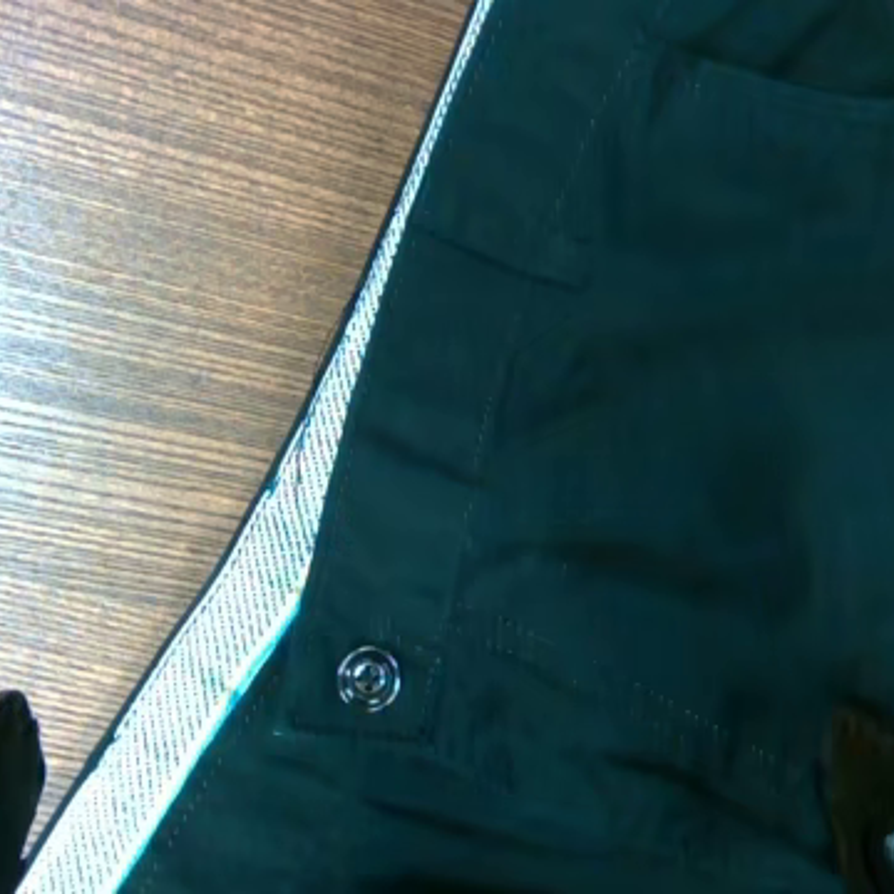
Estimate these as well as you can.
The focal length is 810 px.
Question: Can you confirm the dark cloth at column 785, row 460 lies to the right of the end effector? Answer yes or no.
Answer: Yes.

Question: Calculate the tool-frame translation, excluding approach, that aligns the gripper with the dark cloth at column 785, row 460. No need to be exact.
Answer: 4 inches right; 1 inch down.

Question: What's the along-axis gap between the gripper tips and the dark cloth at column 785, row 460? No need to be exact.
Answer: Approx. 5 inches.

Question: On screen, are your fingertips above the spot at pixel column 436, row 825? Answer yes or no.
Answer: Yes.

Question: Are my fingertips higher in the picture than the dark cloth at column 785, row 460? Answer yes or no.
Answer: No.

